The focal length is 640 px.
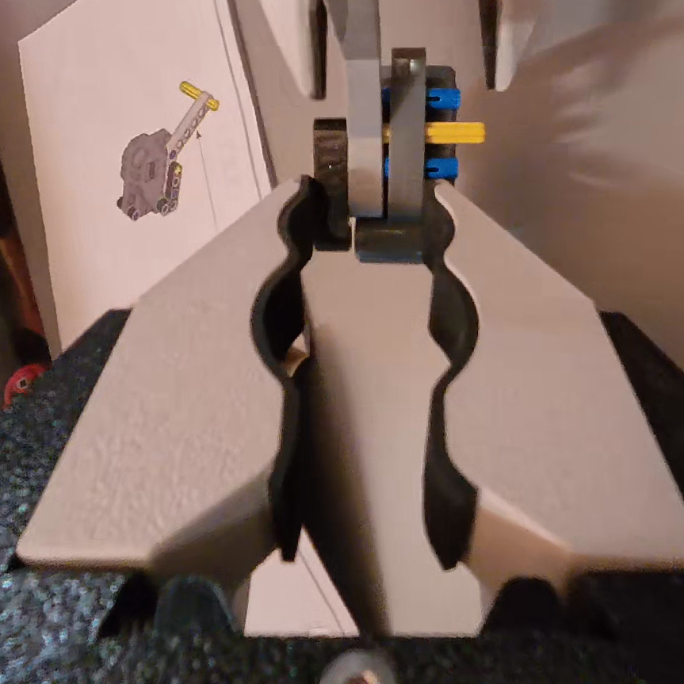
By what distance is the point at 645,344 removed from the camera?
0.09 meters

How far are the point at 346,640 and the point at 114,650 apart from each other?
0.02 meters

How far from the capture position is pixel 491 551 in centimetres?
7.4

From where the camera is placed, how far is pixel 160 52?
0.27m

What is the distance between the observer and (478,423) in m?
0.08

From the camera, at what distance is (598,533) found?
68 millimetres

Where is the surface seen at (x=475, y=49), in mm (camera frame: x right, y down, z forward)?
(47, -103, 210)

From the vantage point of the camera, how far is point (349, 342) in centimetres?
23.7

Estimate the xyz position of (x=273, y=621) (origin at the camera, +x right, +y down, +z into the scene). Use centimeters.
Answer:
(-2.3, 9.5, 24.0)

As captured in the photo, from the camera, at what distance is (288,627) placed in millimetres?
236

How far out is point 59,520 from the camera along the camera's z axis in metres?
0.07

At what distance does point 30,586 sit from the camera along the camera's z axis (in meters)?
0.07

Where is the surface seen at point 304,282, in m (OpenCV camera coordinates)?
(-0.014, -0.024, 0.244)
